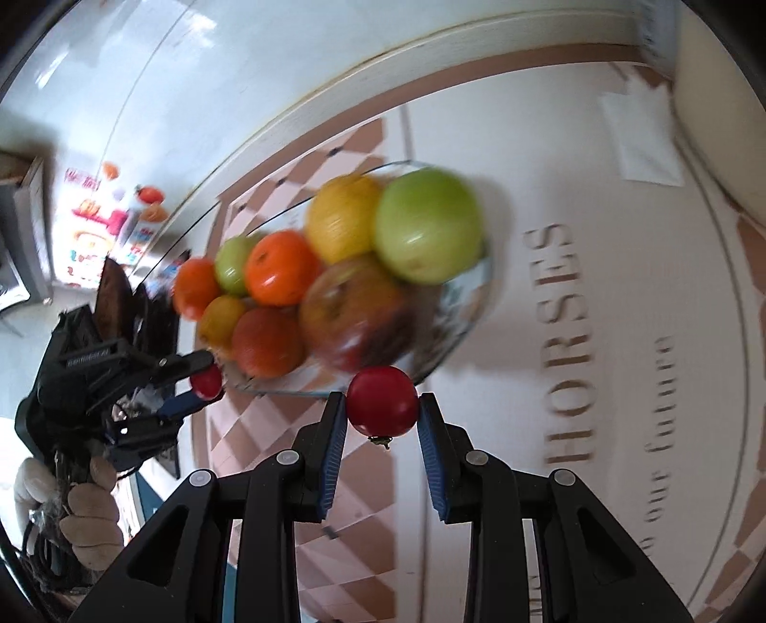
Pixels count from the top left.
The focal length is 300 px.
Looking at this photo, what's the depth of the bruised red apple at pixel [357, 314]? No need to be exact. Estimated at 5 inches.
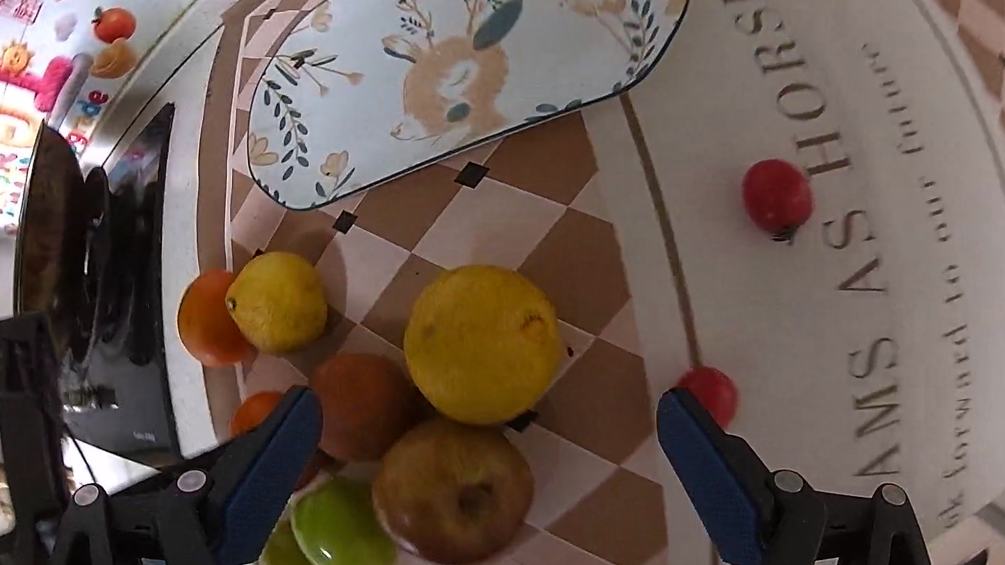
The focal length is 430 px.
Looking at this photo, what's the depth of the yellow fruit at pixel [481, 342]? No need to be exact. Estimated at 6 inches.
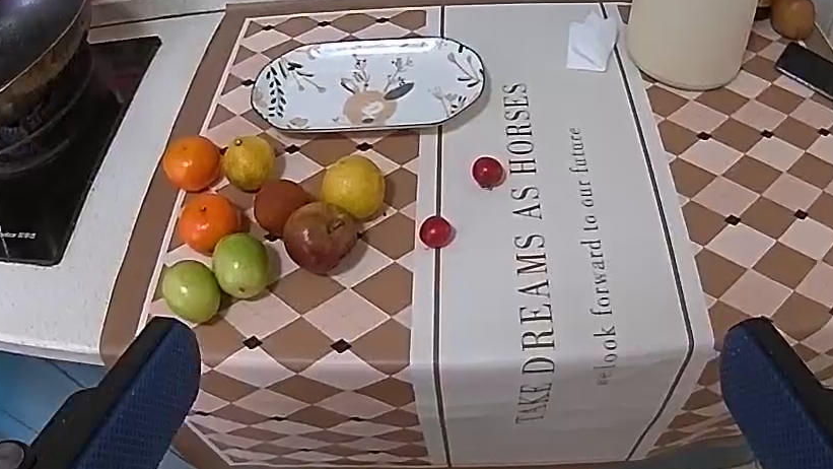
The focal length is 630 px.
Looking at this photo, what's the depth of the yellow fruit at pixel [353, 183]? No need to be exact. Estimated at 24 inches.
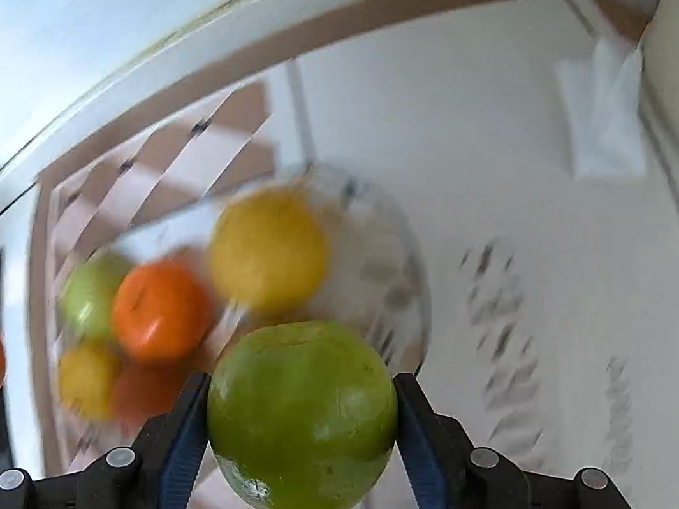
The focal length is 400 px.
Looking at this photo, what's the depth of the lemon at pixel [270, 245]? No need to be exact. Estimated at 7 inches.
